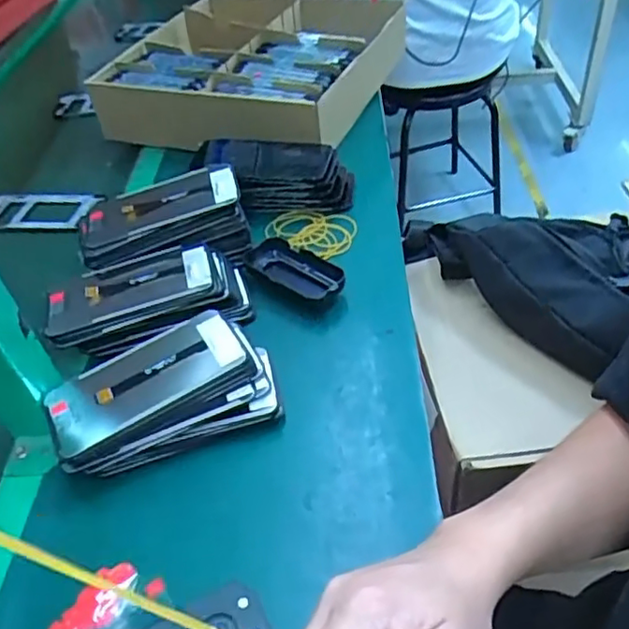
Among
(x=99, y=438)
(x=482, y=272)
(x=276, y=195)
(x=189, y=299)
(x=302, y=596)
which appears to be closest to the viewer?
(x=302, y=596)

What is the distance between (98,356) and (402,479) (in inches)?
12.01

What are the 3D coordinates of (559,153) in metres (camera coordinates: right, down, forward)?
(0.901, -0.594, 2.255)

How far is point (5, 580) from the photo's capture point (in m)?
0.417

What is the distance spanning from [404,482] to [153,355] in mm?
223

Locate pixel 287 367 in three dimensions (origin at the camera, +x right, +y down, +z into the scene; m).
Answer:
(-0.024, 0.047, 0.540)

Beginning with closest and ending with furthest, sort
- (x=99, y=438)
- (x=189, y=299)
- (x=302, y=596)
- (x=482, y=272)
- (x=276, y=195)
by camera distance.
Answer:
(x=302, y=596) < (x=99, y=438) < (x=189, y=299) < (x=482, y=272) < (x=276, y=195)

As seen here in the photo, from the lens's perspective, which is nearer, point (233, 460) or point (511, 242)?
point (233, 460)

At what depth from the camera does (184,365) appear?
490mm

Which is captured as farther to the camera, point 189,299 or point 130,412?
point 189,299

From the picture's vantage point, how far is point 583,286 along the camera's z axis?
1.805 ft

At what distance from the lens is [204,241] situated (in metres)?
0.630

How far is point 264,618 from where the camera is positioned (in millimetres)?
385

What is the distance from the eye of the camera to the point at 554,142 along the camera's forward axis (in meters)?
2.252

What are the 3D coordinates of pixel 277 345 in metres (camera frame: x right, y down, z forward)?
(-0.033, 0.028, 0.553)

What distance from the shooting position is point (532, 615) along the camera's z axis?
432 mm

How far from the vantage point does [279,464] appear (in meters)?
0.476

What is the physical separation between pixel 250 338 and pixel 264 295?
0.225ft

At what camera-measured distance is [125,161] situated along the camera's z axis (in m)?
1.022

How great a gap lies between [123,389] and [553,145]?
2.157 metres

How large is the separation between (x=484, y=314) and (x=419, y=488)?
255 millimetres

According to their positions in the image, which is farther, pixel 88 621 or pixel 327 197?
pixel 327 197

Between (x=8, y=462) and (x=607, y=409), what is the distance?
1.544 feet
